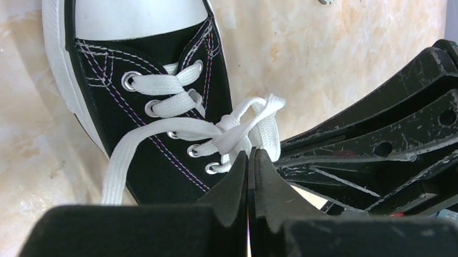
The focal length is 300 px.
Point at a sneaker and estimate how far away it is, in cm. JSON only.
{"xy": [134, 51], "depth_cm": 13.0}
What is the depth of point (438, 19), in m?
0.575
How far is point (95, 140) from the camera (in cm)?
15.1
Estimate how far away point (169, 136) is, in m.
0.153
